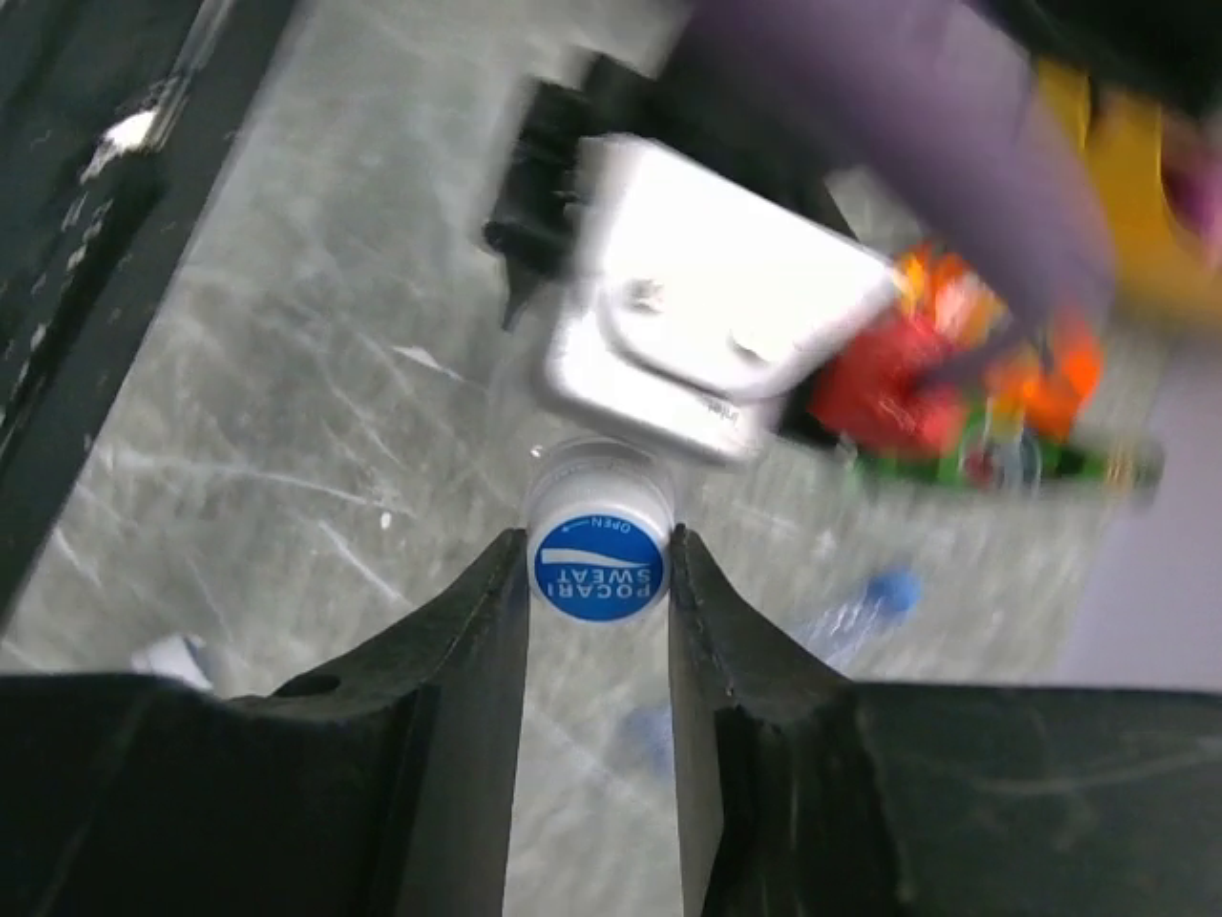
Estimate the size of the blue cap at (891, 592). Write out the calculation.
Physical span ≈ 3.7 cm
Edge pixels: (877, 607), (912, 572)
Apparent span = √((912 - 877)² + (607 - 572)²) = 49 px
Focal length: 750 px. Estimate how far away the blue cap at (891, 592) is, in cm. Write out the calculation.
Distance from the camera = focal length × physical span / apparent span = 750 × 3.7 / 49 = 56.6 cm
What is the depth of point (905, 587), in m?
0.537
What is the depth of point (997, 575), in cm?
57.4
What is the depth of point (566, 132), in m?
0.202
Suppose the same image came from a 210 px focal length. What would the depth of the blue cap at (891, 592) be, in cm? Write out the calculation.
Distance from the camera = focal length × physical span / apparent span = 210 × 3.7 / 49 = 15.9 cm
